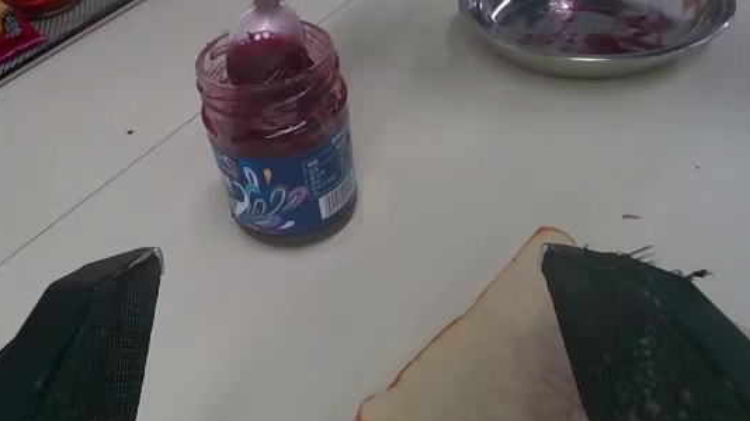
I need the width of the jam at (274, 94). about 5.2 cm
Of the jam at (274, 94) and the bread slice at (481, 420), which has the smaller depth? the bread slice
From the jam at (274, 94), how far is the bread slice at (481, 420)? about 12.2 cm
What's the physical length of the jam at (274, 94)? about 8.4 cm
